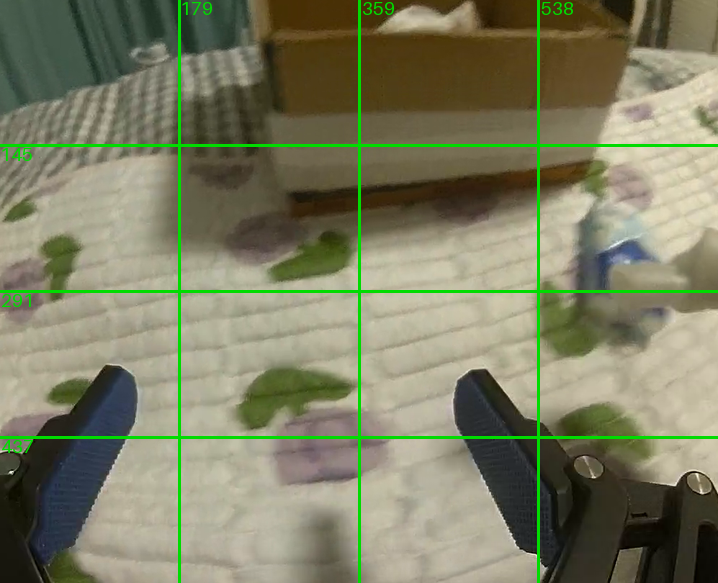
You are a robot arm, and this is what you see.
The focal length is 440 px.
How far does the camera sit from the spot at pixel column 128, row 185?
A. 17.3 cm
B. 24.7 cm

B. 24.7 cm

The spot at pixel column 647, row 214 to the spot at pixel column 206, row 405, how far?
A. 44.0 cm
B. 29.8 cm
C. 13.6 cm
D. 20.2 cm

B. 29.8 cm

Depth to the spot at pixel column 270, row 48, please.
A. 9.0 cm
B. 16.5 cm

B. 16.5 cm

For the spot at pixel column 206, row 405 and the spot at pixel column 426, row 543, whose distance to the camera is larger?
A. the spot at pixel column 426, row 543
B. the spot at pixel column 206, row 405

B. the spot at pixel column 206, row 405

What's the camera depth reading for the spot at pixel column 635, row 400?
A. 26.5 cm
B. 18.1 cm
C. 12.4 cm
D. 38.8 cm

B. 18.1 cm

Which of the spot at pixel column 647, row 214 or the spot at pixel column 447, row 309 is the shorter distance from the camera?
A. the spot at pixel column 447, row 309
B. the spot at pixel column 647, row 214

A. the spot at pixel column 447, row 309

